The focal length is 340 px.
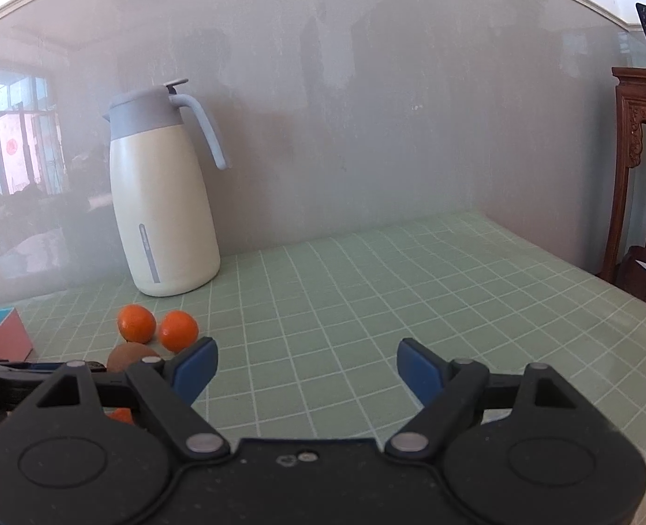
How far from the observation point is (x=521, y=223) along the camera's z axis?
0.665 m

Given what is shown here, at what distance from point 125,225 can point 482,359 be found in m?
0.416

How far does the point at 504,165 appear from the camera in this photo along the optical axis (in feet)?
1.994

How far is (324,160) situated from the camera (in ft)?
1.733

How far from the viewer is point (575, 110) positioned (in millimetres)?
613

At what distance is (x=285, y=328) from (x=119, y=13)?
529mm

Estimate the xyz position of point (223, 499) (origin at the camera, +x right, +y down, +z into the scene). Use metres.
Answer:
(-0.015, 0.036, 0.042)

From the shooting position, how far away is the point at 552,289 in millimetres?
328

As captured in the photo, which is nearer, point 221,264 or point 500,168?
point 221,264

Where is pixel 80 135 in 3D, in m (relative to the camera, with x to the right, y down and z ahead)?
(-0.376, -0.199, 0.419)

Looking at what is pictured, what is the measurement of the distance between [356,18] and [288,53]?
0.428ft

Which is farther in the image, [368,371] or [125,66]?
[125,66]

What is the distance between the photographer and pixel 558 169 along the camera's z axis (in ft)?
2.127

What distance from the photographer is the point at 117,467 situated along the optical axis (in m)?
0.044

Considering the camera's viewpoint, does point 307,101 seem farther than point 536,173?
No

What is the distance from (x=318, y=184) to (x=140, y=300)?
31.7 cm

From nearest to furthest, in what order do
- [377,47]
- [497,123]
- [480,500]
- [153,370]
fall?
[480,500] → [153,370] → [377,47] → [497,123]

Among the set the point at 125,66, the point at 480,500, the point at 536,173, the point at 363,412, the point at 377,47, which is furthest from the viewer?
the point at 536,173

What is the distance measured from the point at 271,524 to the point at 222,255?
1.725ft

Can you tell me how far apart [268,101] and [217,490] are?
0.518 m

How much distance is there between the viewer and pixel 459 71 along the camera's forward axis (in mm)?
525

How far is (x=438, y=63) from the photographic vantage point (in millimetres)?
512

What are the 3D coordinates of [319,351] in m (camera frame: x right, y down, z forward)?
(-0.003, 0.077, 0.296)
